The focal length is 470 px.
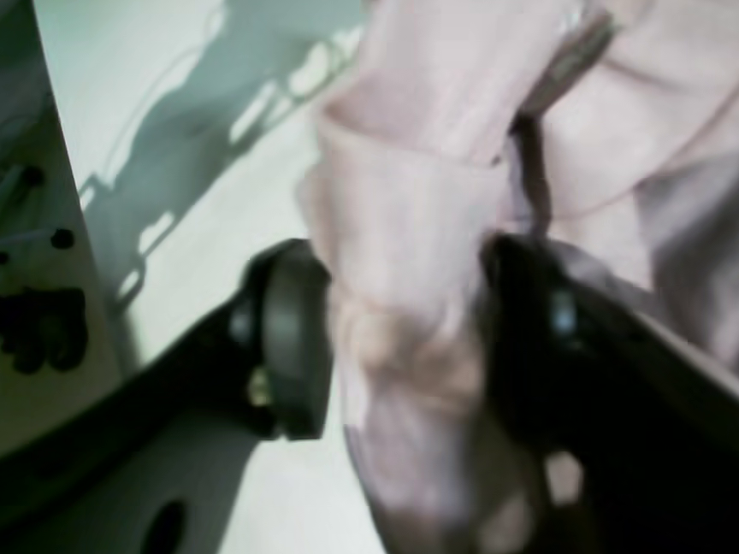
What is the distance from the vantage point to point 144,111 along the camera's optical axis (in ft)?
0.871

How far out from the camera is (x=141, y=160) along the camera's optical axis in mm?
258

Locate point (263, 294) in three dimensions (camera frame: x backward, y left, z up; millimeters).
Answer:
(-85, 18, -3)

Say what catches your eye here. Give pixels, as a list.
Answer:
- T-shirt [723,131]

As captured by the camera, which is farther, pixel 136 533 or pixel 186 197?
pixel 186 197

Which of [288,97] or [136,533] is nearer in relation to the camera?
[136,533]

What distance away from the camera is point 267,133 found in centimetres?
21.4

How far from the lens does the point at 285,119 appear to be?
8.27 inches

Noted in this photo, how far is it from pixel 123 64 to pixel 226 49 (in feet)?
0.279

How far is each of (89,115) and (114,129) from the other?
31mm

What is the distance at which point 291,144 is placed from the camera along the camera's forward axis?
20.6 centimetres

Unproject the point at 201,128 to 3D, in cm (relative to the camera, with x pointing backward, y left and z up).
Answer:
(-23.8, 8.2, 7.3)

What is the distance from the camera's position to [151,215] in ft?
0.807

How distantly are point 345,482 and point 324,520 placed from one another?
0.053ft

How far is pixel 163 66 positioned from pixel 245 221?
0.119 m

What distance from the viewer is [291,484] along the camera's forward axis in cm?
17.8

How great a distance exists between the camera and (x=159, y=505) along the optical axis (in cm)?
6.6
